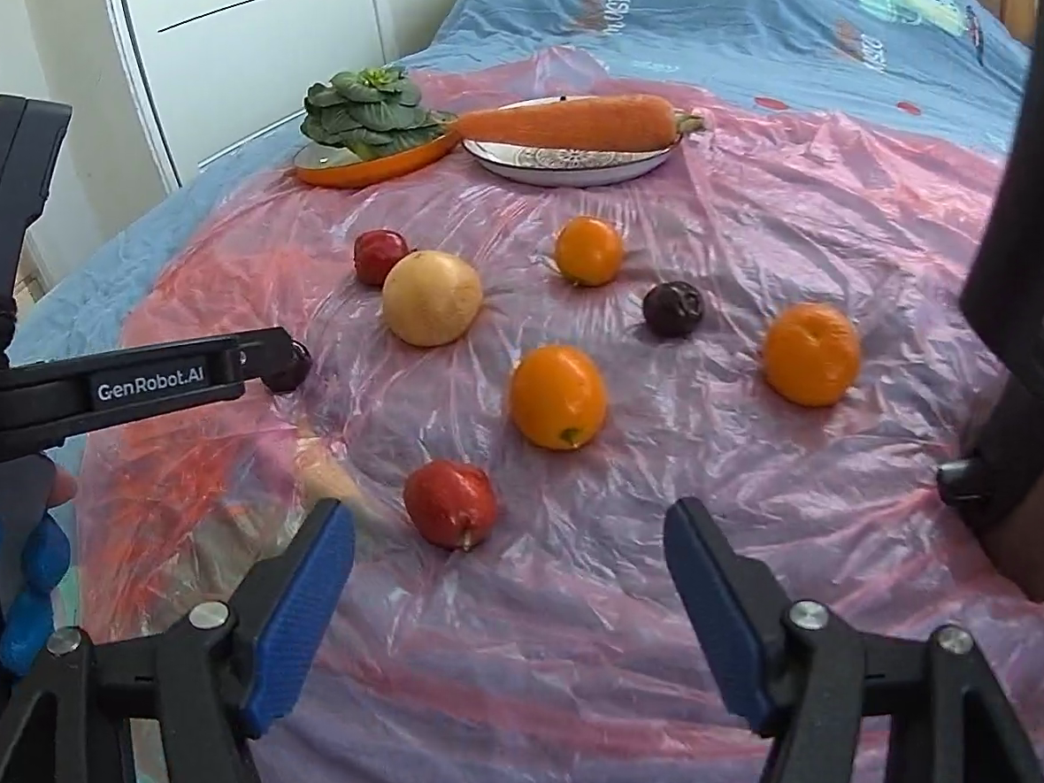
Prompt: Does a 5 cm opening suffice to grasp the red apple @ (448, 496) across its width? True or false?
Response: true

